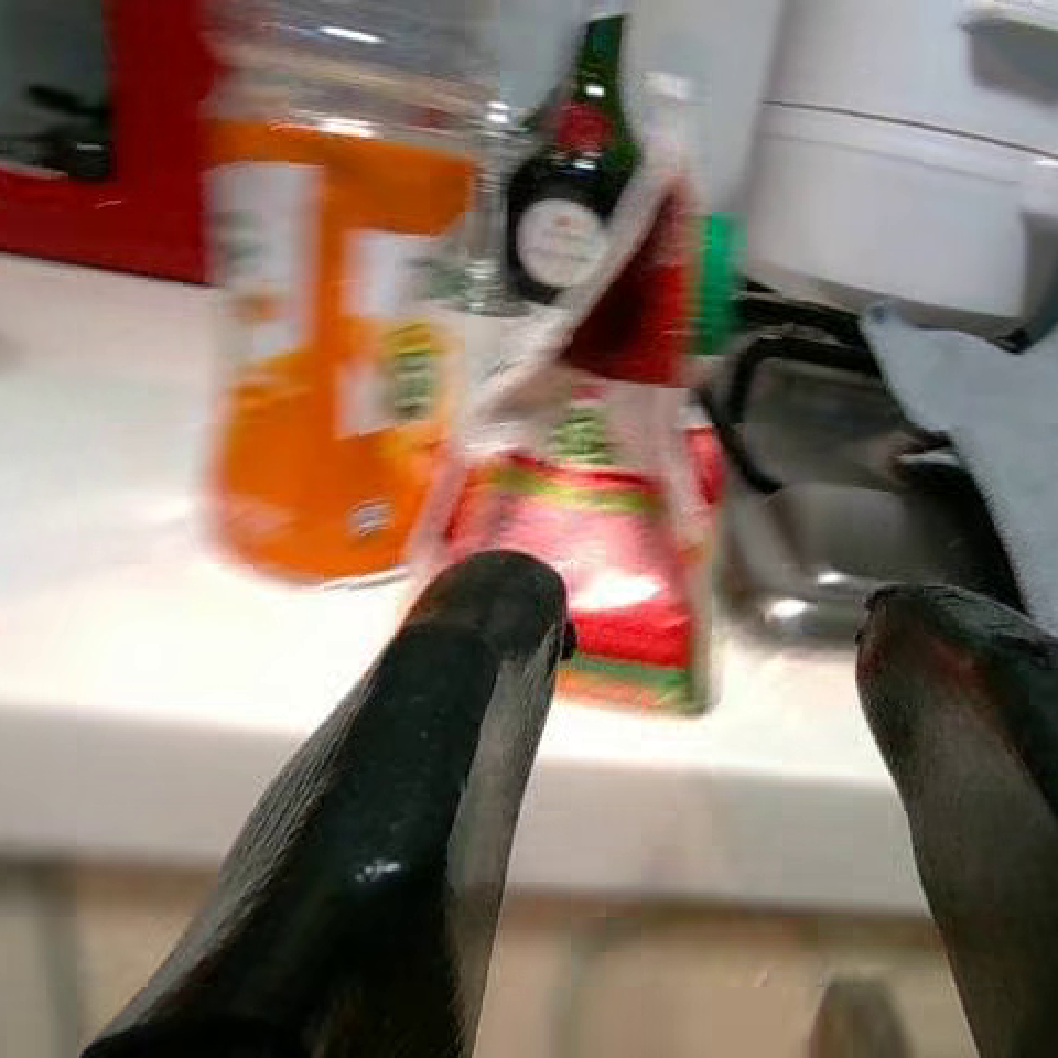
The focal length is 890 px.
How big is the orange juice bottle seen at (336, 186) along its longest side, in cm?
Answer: 10.9 centimeters
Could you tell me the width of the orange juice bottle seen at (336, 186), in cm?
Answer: 4.1 centimeters
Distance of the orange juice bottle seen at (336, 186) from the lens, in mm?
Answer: 173 millimeters
